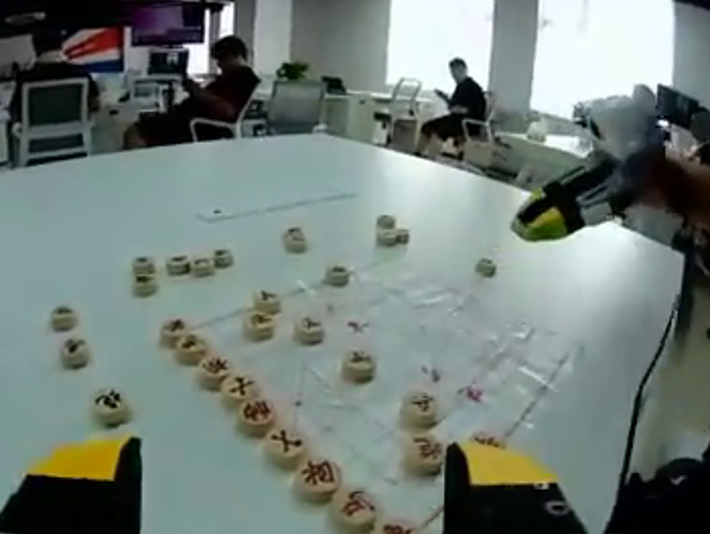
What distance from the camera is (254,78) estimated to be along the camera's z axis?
2.402 meters

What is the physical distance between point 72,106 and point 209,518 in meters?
2.722

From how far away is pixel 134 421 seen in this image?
24.1 centimetres

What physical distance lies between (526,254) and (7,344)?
0.637m

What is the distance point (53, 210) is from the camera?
0.556 meters

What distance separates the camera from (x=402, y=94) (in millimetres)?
4655

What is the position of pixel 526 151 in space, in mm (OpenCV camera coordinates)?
(994, -634, 2236)

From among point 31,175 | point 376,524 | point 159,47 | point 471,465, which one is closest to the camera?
point 471,465

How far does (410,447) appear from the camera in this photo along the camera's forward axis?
0.246 meters

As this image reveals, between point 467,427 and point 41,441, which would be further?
point 467,427

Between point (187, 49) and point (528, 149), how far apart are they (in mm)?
2531

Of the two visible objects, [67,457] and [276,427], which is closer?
[67,457]

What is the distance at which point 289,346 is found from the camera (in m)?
0.344

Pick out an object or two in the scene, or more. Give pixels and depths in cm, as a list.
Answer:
- chessboard (433, 334): 38.6 cm

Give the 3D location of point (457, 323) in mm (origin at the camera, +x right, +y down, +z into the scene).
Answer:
(100, 55, 405)

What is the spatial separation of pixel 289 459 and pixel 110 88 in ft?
17.802

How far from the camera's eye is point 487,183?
0.962 meters

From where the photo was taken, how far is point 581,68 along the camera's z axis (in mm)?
3812
